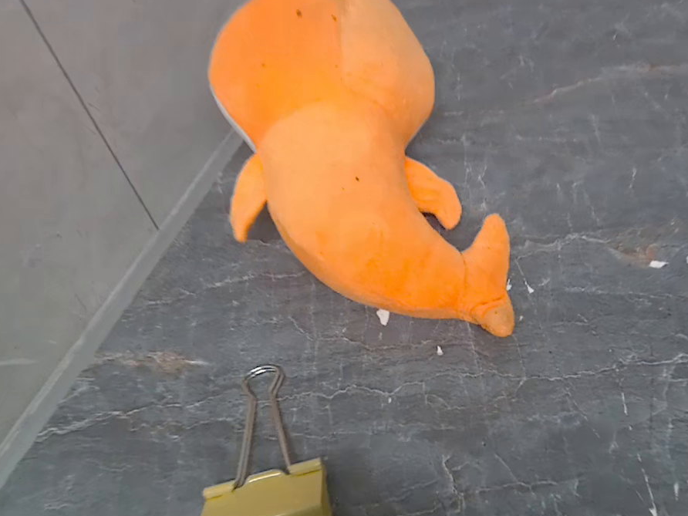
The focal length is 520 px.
true distance the spot at (342, 305) to the spot at (421, 189) = 7.2 centimetres
distance camera to the spot at (421, 189) = 28.0 centimetres
farther object (the spot at (511, 208) | the spot at (109, 441)) = the spot at (511, 208)
the spot at (3, 39) or the spot at (32, 436) in front = the spot at (32, 436)
the spot at (342, 305) z distance from camera = 26.5 centimetres
the spot at (400, 45) → the spot at (511, 208) length = 10.0 centimetres
real distance the spot at (32, 436) to the spot at (3, 39) = 20.1 centimetres
camera range to the spot at (400, 45) = 28.5 centimetres
